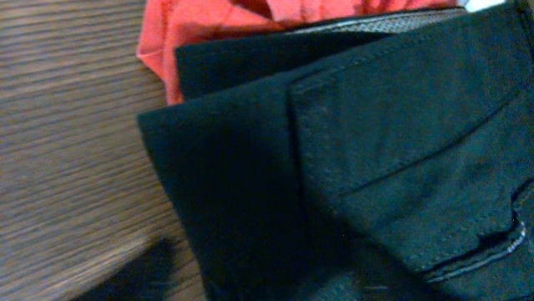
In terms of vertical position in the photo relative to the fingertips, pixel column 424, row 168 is further up.
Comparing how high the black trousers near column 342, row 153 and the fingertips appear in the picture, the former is higher.
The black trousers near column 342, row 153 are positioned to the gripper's right.
